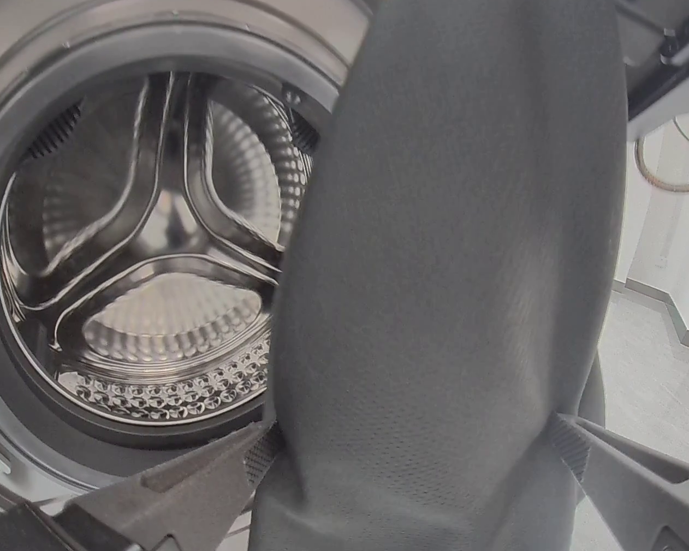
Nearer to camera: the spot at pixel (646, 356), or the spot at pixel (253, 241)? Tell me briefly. Going with the spot at pixel (253, 241).
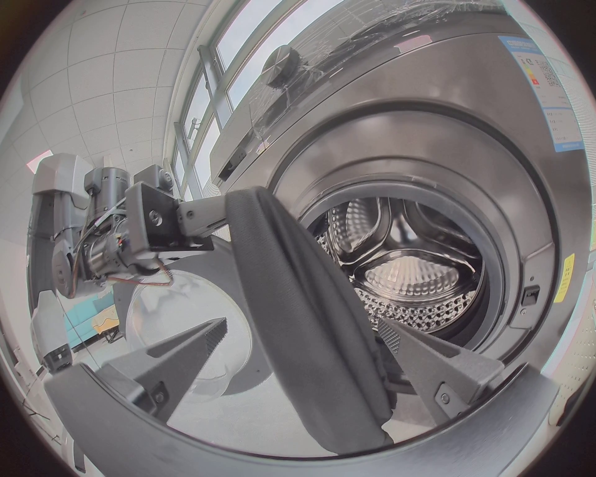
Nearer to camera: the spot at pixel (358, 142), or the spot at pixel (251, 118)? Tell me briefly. Going with the spot at pixel (358, 142).
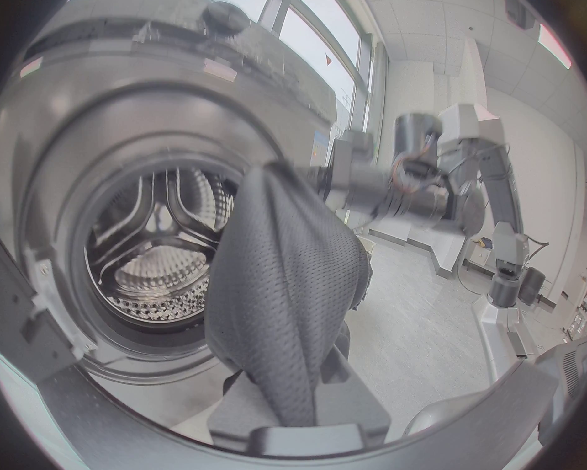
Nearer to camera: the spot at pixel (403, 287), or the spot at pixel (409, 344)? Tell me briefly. Going with the spot at pixel (409, 344).
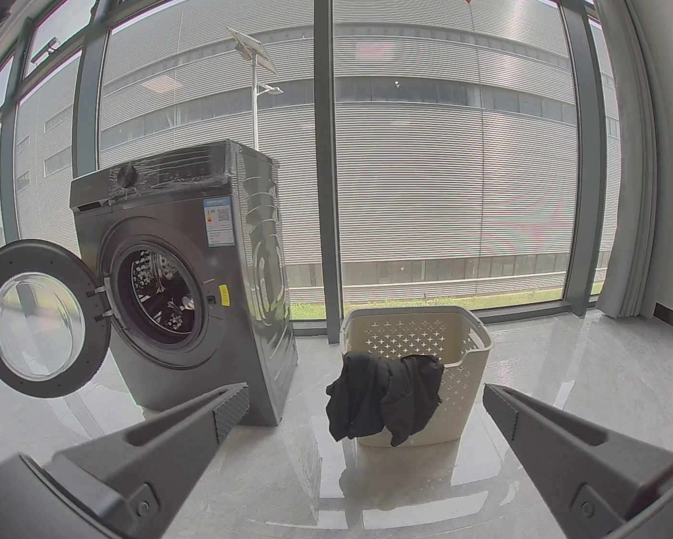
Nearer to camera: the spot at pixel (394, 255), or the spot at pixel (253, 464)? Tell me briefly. Going with the spot at pixel (253, 464).
